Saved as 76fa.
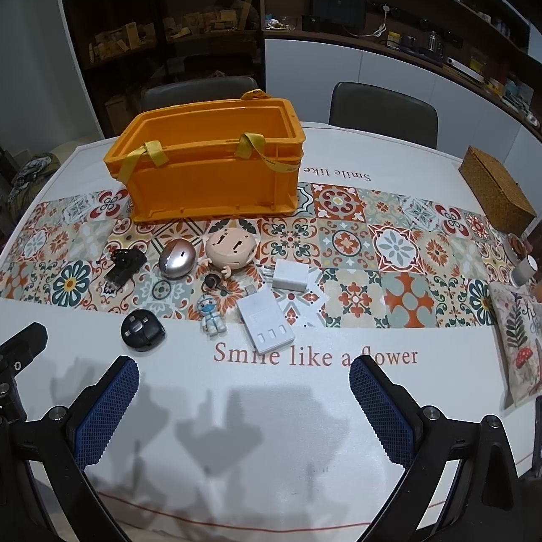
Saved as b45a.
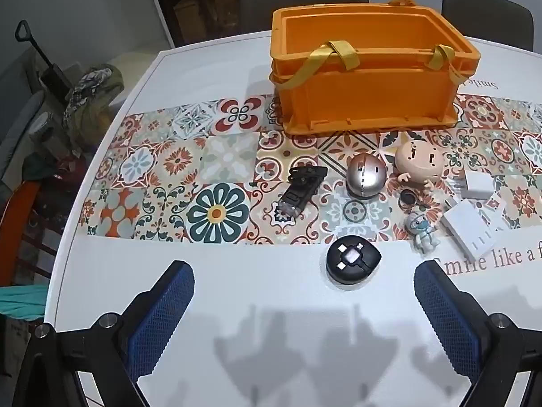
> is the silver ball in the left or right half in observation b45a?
Right
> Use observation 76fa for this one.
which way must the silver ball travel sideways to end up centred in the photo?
Right
